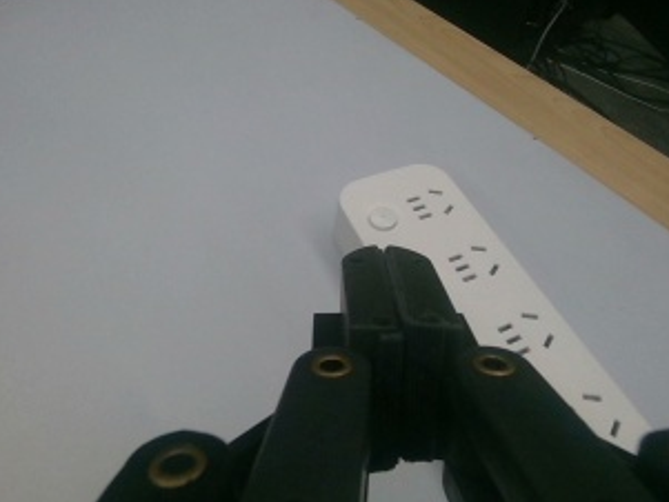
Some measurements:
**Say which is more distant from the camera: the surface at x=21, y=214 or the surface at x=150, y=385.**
The surface at x=21, y=214

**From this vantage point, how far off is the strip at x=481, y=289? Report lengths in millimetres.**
225 millimeters

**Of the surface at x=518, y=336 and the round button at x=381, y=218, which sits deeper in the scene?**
The round button at x=381, y=218

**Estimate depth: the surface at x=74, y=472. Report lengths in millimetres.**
196 millimeters

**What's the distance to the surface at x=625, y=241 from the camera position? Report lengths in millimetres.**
291 millimeters

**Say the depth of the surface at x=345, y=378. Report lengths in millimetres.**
67 millimeters

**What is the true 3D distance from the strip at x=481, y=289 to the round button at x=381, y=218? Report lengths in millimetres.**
60 millimeters

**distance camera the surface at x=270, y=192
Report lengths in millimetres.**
296 millimeters

